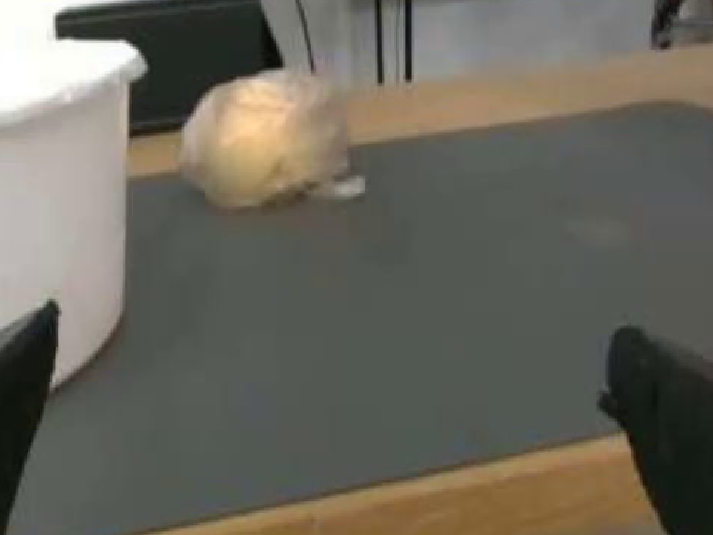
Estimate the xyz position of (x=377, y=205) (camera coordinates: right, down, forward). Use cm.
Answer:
(1.2, -3.0, 48.3)

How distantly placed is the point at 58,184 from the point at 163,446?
8.6 cm

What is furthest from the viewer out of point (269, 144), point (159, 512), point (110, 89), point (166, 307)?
point (269, 144)

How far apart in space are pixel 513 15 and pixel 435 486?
3.264 metres

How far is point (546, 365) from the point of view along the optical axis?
0.305 meters

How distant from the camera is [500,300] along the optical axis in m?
0.359

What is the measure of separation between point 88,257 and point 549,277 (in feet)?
0.735

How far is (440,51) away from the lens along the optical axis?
3279mm

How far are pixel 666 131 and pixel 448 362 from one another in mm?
367

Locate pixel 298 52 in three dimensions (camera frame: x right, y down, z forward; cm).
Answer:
(-24.9, -67.2, 308.9)

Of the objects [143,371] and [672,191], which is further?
[672,191]

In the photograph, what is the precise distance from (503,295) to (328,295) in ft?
0.281

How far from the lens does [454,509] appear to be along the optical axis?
0.832 feet

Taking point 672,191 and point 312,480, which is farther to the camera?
point 672,191

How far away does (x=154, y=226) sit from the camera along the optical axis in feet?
1.542

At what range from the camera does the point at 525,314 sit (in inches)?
13.51

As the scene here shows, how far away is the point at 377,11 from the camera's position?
2.888 m

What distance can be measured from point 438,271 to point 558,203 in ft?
0.390

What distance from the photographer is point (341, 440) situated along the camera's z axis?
267mm

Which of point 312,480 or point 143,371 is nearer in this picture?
point 312,480

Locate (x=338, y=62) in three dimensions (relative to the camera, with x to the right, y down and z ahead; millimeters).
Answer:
(-84, -650, 3162)

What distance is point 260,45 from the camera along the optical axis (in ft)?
2.405

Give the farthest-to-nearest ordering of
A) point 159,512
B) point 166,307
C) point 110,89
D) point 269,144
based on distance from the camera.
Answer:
1. point 269,144
2. point 166,307
3. point 110,89
4. point 159,512
